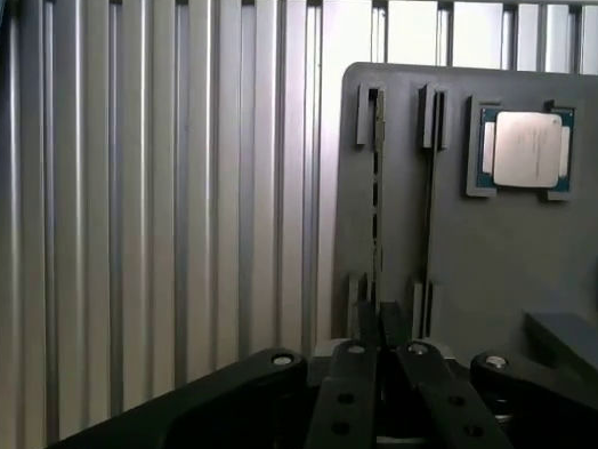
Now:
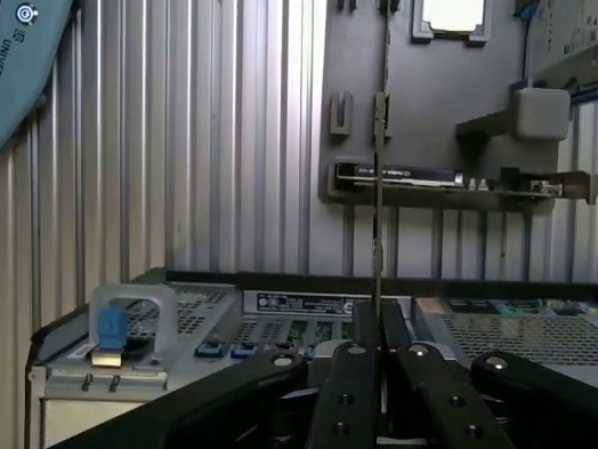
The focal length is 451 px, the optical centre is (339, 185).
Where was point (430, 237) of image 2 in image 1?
out of view
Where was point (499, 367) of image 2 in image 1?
on the gripper
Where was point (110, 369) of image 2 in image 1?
out of view
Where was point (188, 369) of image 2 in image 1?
out of view
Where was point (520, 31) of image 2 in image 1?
out of view
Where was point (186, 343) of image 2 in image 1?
out of view
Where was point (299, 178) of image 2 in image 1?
hidden
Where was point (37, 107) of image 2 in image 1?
out of view
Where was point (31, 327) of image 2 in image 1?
out of view
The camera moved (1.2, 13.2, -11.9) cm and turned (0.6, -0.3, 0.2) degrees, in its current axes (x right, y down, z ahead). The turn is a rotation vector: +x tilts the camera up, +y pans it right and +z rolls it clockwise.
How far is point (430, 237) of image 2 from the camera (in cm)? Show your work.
Same point in image 1: out of view, so can't triangulate
Estimated depth ≈ 39.3 cm
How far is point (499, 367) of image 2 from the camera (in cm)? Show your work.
Same point in image 1: it moves with the camera, so can't triangulate
Estimated depth ≈ 9.9 cm
